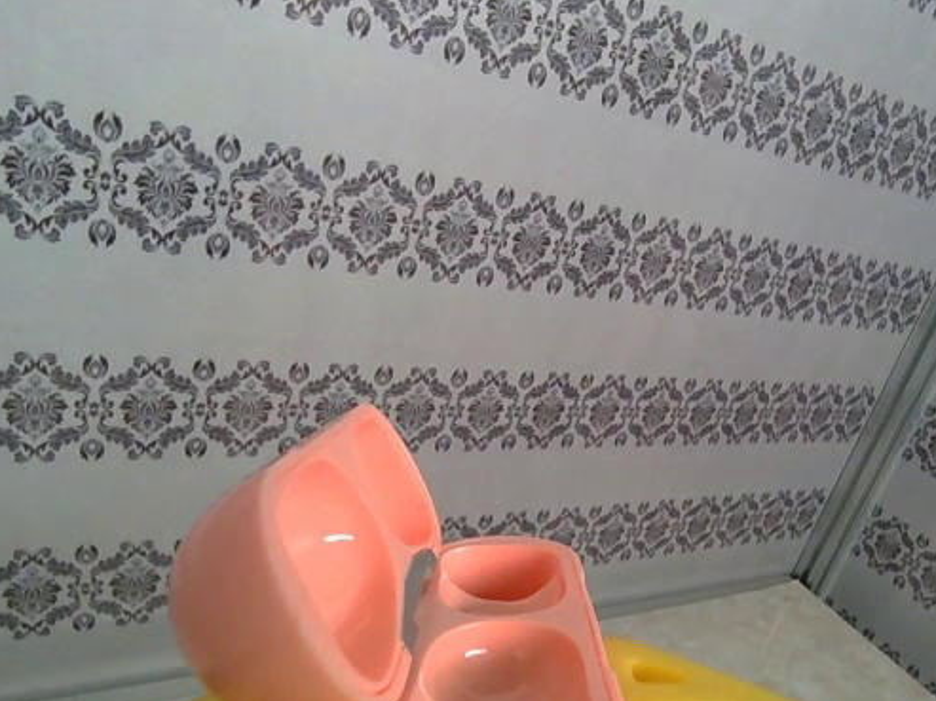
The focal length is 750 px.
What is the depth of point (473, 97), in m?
0.46
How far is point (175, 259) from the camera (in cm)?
42.3
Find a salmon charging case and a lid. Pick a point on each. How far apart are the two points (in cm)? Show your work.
Salmon charging case: at (483, 688), depth ≈ 7.4 cm
Lid: at (293, 572), depth ≈ 5.7 cm
Offset across the image ≈ 2.1 cm
Depth offset = 7.4 − 5.7 = 1.7 cm
Distance = √(offset across the image² + depth offset²) = √(2.1² + 1.7²) = 2.7 cm
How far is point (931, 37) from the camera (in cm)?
61.7
